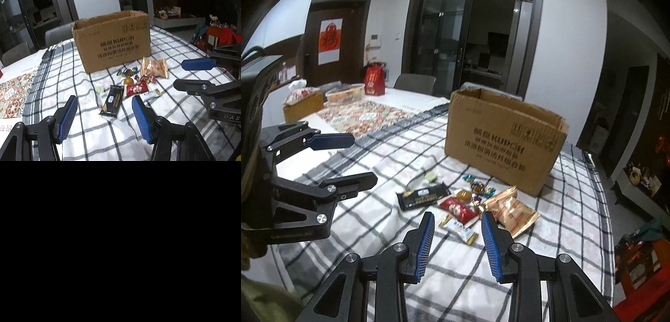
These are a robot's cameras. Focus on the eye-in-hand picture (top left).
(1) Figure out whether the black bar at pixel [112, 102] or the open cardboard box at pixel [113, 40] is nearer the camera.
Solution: The black bar, it seems.
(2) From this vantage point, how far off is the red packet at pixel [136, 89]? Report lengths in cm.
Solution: I'd estimate 25.2 centimeters.
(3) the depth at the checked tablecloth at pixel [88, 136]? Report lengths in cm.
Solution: Looks like 19.7 centimeters.
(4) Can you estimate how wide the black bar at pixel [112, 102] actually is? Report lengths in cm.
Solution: Around 3.8 centimeters, I'd say.
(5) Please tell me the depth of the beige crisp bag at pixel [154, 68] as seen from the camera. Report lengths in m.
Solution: Its depth is about 0.280 meters.
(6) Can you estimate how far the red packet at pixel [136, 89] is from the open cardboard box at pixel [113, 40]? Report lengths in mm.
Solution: 153 millimeters or so.
